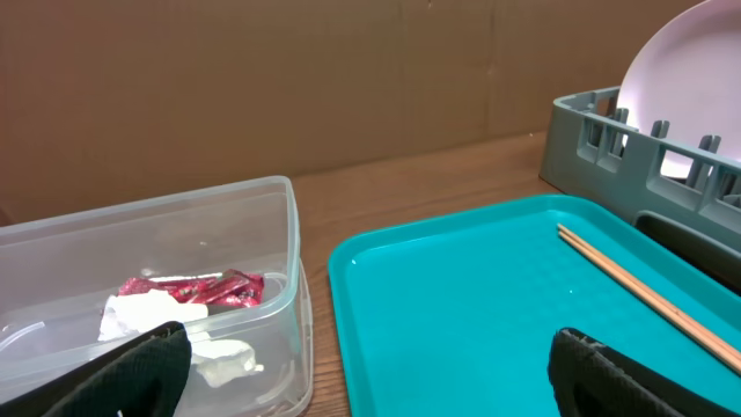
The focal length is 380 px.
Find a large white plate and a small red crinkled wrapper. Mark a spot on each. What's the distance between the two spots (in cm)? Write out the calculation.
Large white plate: at (680, 88), depth ≈ 42.1 cm
Small red crinkled wrapper: at (235, 289), depth ≈ 33.0 cm
Gap across the image ≈ 51.2 cm
Depth gap = 42.1 - 33.0 = 9.1 cm
Distance = √(gap across the image² + depth gap²) = √(51.2² + 9.1²) = 52.0 cm
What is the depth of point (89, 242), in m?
0.338
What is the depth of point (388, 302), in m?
0.339
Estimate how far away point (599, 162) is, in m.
0.426
